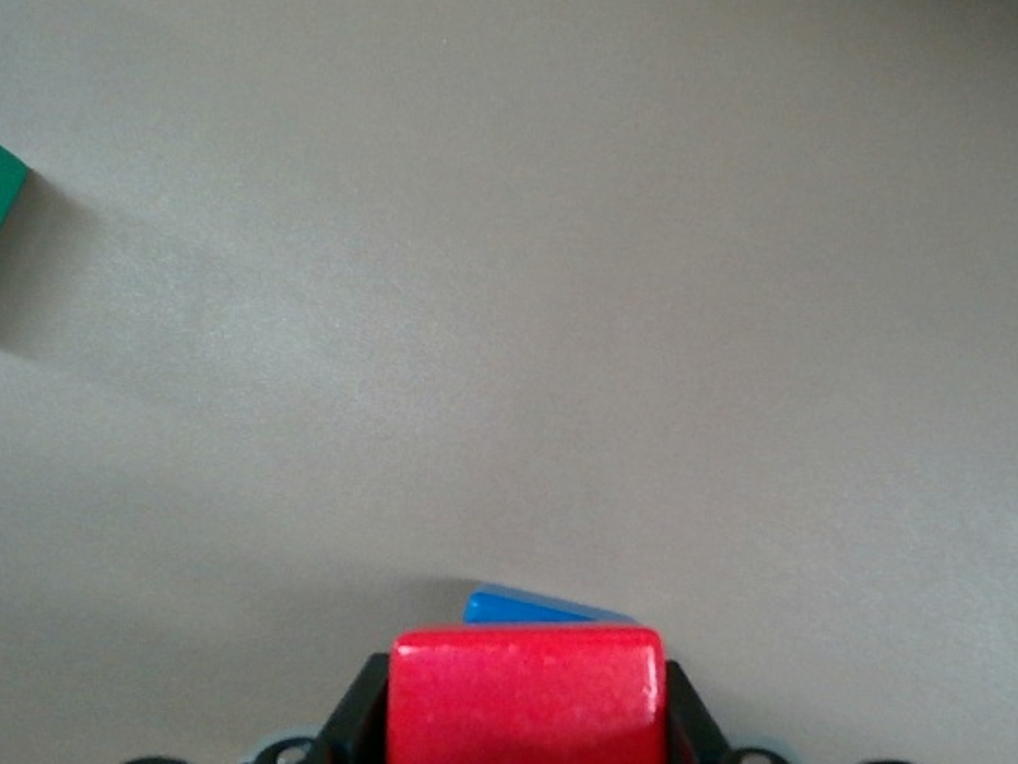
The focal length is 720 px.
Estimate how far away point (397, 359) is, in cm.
23.2
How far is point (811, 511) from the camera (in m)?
0.237
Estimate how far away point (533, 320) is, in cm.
23.8
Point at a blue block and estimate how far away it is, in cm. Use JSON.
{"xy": [495, 603], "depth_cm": 18.3}
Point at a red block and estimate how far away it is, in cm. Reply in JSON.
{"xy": [524, 727], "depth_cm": 12.7}
